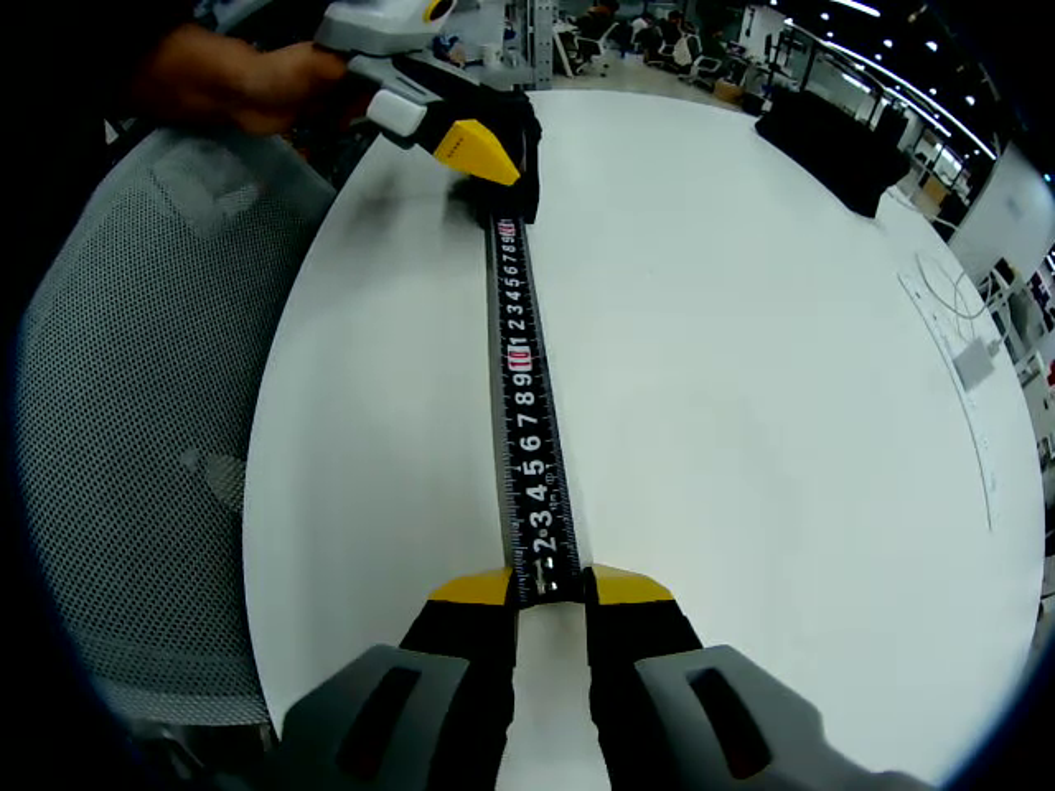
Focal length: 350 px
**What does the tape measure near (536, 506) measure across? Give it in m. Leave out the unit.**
0.023

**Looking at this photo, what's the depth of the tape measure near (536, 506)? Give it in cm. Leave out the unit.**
12.3

